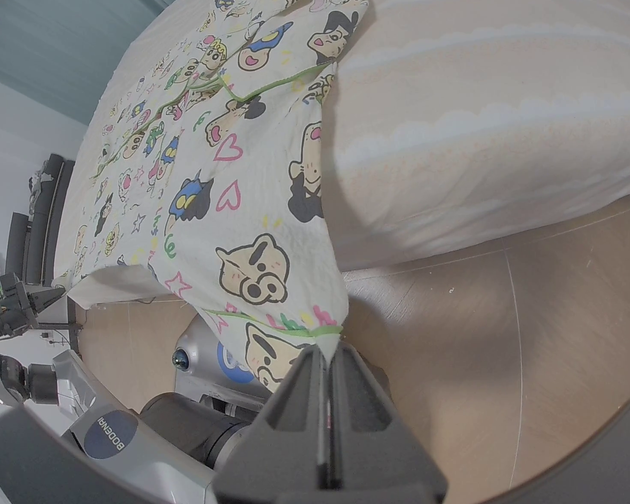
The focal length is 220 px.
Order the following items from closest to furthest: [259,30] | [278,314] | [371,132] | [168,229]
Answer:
[278,314], [371,132], [168,229], [259,30]

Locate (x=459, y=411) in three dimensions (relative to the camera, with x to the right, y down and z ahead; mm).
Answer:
(334, 383, 405)

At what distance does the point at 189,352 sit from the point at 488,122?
0.545 meters

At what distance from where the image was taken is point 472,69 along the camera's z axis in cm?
9.9

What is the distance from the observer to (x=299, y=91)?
0.431ft

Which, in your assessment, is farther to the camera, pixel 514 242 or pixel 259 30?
pixel 514 242

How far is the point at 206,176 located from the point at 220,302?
0.296ft

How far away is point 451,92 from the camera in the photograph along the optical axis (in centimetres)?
10.6

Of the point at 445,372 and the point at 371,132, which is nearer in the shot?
the point at 371,132

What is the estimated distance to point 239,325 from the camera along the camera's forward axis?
0.385 feet

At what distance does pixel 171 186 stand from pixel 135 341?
1.306m

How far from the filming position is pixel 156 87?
28.0 cm

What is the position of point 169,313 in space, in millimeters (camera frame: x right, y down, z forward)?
(-634, 277, 866)

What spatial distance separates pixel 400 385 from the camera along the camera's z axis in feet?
1.548

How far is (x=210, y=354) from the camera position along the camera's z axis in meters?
0.379

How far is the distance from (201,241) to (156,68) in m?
0.498

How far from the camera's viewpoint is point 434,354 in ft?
1.485

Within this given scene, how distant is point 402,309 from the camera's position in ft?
1.634

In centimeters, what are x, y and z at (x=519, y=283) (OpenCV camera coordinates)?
(46.3, 8.2, 39.2)

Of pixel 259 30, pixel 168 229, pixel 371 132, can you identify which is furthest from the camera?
pixel 259 30

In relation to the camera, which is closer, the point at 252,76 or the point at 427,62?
the point at 427,62

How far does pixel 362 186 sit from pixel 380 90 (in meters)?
0.069

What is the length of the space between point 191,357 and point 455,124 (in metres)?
0.525
